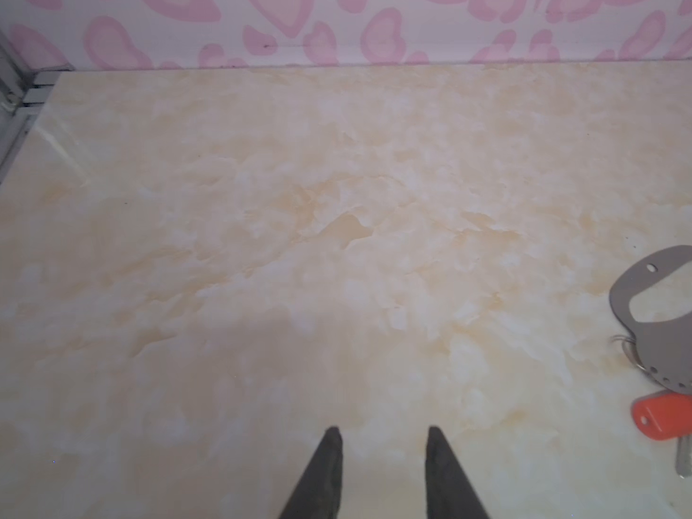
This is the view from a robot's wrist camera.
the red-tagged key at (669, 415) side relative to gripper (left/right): right
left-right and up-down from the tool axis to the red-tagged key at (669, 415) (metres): 0.187 to the right, 0.085 down
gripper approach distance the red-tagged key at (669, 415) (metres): 0.077
